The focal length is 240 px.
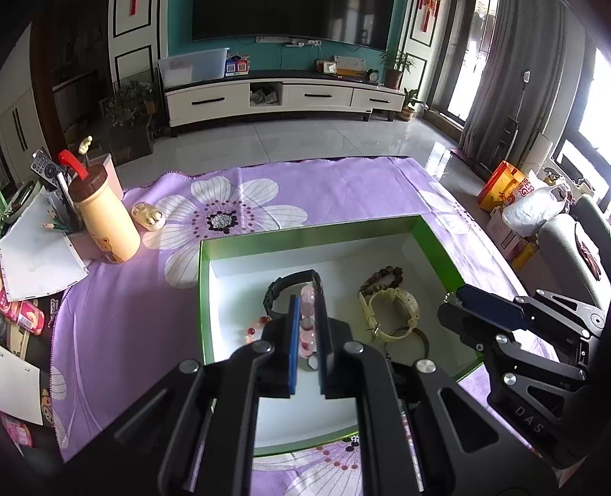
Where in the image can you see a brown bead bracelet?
[381, 276]

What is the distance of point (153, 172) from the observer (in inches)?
46.36

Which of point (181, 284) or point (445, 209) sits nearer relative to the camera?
point (181, 284)

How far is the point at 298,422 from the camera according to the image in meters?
0.18

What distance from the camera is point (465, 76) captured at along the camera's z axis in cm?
178.0

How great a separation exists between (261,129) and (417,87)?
6.241 feet

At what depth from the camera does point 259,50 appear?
1.40 metres

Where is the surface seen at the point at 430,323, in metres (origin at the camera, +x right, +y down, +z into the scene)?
(0.165, 0.108, 0.265)

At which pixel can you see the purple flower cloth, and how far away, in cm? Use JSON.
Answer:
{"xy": [325, 187], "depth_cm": 43.3}

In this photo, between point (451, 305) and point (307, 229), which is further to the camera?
point (307, 229)

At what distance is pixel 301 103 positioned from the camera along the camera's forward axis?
63.73 inches

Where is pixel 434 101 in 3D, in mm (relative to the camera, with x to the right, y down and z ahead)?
(1610, -1751, 2207)

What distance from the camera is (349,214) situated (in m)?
0.39

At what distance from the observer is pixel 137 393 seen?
0.17 metres

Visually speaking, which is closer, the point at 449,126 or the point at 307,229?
the point at 307,229

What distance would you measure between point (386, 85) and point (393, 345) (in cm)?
244.4

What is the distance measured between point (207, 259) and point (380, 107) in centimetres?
221.4

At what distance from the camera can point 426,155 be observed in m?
1.71

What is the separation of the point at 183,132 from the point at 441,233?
1827mm
